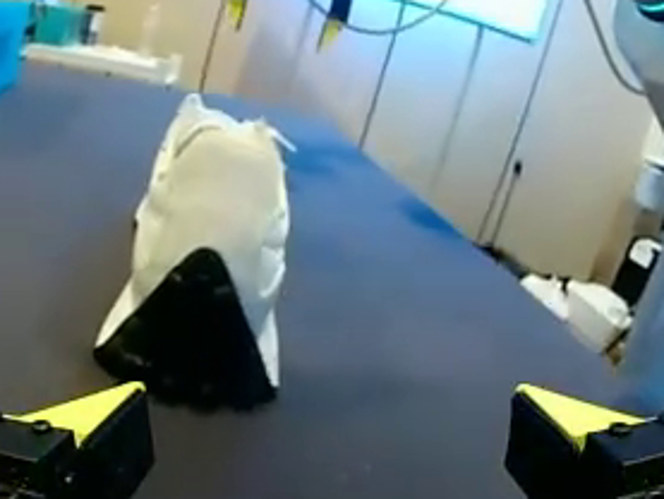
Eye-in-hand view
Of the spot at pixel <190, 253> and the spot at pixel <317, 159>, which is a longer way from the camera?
spot at pixel <317, 159>
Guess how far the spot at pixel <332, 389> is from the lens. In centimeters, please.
26.9
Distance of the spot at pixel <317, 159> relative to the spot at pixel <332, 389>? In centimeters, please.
55.6
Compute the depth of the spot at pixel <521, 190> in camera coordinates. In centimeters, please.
258.2
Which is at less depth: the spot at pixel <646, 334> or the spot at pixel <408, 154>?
spot at pixel <646, 334>
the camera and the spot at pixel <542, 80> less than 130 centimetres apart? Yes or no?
No
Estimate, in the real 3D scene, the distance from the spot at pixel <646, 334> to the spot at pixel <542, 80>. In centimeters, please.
204.5
